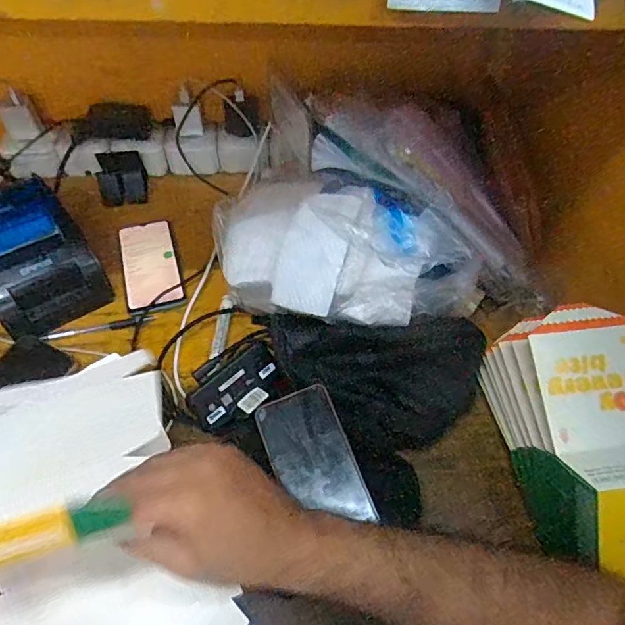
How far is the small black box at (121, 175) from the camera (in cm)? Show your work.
Edge pixels: (121, 151), (121, 205)
Actual size parallel to the image plane ≈ 8.3 cm
Size in pixels = 205 − 151 = 54 px
Focal length ≈ 510 px
Distance = focal length × actual size ÷ size in pixels = 510 × 8.3 ÷ 54 = 78.4 cm
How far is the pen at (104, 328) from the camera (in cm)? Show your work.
Edge pixels: (41, 340), (154, 317)
Actual size parallel to the image plane ≈ 14.1 cm
Size in pixels = √((154 − 41)² + (340 − 317)²) = 115 px
Distance = focal length × actual size ÷ size in pixels = 510 × 14.1 ÷ 115 = 62.5 cm
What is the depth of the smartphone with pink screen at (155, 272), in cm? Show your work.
Edge pixels: (142, 224), (158, 307)
Actual size parallel to the image plane ≈ 11.6 cm
Size in pixels = √((158 − 142)² + (307 − 224)²) = 85 px
Distance = focal length × actual size ÷ size in pixels = 510 × 11.6 ÷ 85 = 69.6 cm
